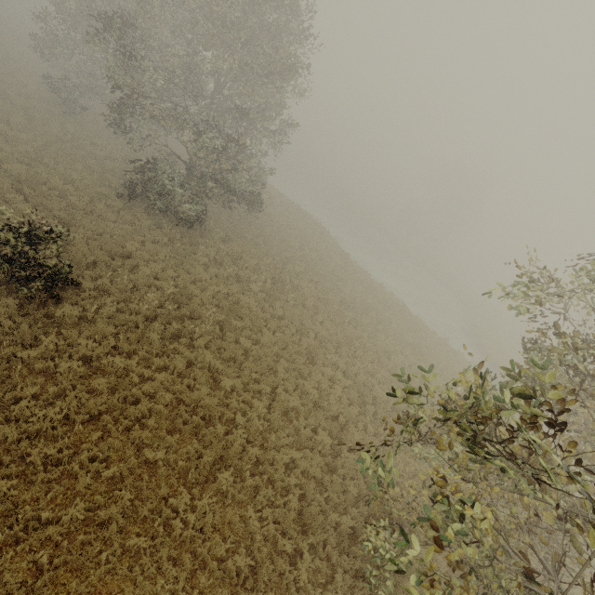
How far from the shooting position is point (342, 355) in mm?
16500

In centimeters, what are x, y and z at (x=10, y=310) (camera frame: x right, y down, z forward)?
(-874, 38, 907)

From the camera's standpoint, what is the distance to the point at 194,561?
22.9 feet

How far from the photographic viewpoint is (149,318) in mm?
12102

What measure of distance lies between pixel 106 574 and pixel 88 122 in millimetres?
31520

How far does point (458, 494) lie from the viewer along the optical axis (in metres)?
2.96

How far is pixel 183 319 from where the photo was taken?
13.0 meters

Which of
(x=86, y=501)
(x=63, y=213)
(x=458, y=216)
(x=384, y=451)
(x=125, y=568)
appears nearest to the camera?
(x=125, y=568)

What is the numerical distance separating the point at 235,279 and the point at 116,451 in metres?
10.7

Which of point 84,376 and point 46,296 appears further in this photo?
point 46,296

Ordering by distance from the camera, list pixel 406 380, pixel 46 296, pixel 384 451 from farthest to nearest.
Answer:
pixel 384 451 > pixel 46 296 > pixel 406 380

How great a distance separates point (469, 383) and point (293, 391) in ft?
30.8

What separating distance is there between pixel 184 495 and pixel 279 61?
1839cm

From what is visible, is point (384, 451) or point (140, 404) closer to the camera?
point (140, 404)

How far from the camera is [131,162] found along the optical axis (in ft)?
57.1

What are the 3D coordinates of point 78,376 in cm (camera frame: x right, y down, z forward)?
(-657, 238, 892)

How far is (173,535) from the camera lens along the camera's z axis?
7.02m

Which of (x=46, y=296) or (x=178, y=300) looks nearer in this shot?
(x=46, y=296)

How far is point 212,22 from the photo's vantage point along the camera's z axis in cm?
1380
